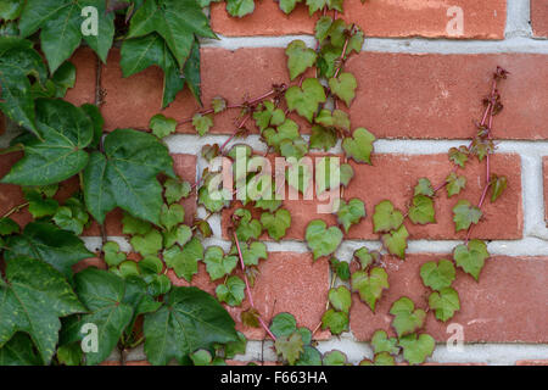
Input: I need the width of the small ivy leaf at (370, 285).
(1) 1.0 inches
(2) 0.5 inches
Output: 1
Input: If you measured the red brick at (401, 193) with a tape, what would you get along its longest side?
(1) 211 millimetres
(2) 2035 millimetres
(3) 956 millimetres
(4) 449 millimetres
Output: 1
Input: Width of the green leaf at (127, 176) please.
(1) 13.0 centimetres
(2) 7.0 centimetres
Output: 2
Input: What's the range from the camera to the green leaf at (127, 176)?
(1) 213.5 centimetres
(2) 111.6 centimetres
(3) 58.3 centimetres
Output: 3
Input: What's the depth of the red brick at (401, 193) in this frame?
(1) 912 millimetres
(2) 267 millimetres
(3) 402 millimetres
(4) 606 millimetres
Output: 4
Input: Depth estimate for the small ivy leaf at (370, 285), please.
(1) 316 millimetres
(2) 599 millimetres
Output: 2
